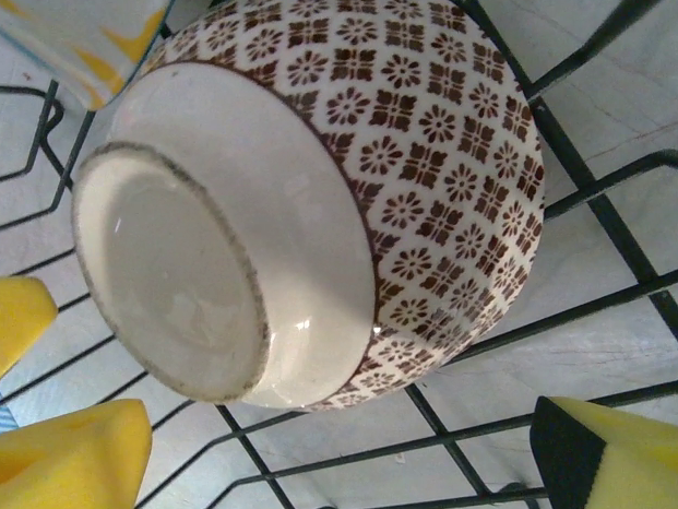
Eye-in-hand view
Query: Identify whichever of the brown-patterned bowl located at (318, 191) and point (601, 34) lies farther from the camera.
Result: Probably point (601, 34).
Query: Identify whichever of point (599, 89) and point (62, 310) lies farther from the camera.
Result: Probably point (62, 310).
Query: Identify whichever of point (419, 437) and point (188, 297) lies farther from the camera.
Result: Probably point (419, 437).
